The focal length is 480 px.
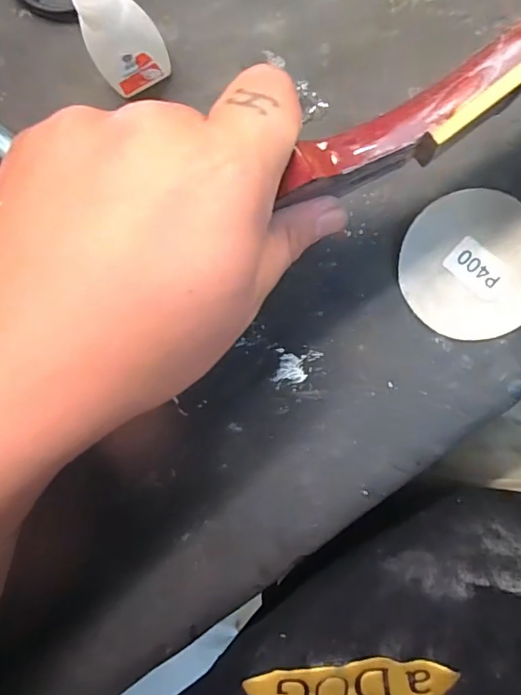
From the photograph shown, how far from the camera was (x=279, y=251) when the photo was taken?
0.574 feet

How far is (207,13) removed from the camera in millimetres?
251

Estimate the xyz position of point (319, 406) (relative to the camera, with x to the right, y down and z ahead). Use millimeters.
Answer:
(31, 31, 250)

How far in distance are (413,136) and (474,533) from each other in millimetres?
250

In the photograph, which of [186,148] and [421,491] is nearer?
[186,148]

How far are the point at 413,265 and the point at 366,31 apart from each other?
0.402ft

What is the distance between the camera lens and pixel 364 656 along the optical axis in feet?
0.751

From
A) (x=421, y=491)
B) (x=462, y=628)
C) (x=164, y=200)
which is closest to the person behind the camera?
(x=164, y=200)

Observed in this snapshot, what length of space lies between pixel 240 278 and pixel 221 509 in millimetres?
152

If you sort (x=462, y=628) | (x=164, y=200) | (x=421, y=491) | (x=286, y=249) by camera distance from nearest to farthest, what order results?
(x=164, y=200) → (x=286, y=249) → (x=462, y=628) → (x=421, y=491)

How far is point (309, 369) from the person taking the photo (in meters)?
0.251

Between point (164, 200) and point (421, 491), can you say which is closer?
point (164, 200)

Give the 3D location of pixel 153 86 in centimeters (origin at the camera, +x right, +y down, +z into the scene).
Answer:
(-5.7, -13.7, 25.3)

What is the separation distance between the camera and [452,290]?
0.242 m

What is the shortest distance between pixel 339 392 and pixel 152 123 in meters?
0.158

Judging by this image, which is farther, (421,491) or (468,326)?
(421,491)

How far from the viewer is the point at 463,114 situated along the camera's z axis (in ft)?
0.536

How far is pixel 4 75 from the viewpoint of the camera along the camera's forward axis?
261 millimetres

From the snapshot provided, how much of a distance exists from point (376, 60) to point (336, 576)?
0.953ft

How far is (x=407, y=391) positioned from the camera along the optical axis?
0.808ft

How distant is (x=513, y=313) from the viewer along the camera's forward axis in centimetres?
23.7

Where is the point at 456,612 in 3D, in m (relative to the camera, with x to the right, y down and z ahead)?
(0.100, 0.135, 0.243)
